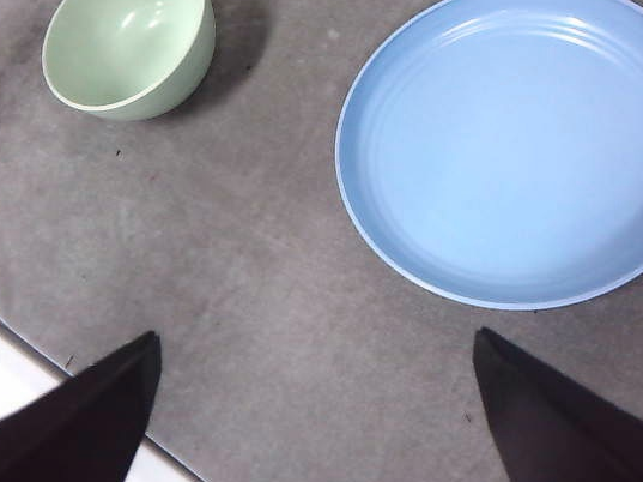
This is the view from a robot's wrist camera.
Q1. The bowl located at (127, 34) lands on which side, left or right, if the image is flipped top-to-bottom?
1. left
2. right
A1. 1. left

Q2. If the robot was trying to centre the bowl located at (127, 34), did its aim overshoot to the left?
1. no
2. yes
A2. 1. no

